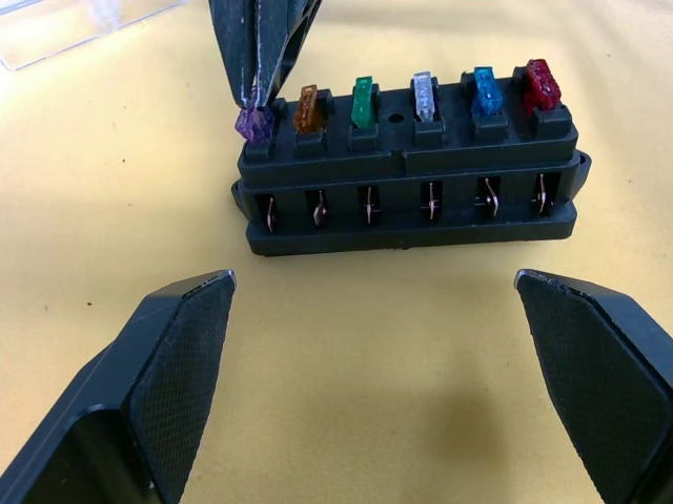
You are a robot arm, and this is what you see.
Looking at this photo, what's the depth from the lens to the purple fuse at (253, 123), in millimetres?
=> 112 millimetres.
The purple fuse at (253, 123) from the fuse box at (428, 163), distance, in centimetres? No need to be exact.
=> 5 centimetres.
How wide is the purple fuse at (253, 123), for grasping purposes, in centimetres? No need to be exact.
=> 1 centimetre.
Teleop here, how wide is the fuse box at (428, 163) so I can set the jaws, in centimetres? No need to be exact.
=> 5 centimetres.
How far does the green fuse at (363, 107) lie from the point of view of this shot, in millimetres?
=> 115 millimetres.
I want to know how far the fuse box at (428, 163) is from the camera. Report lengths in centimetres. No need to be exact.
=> 11 centimetres.
